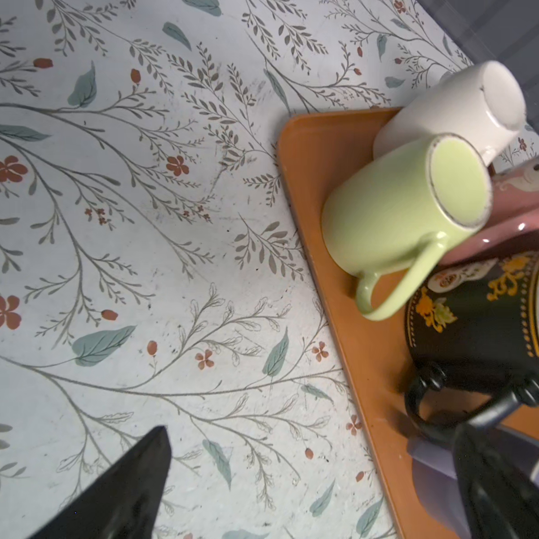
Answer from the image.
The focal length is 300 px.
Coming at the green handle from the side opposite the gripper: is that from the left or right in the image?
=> right
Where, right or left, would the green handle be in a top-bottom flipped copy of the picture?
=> right
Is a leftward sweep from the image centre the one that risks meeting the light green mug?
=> no
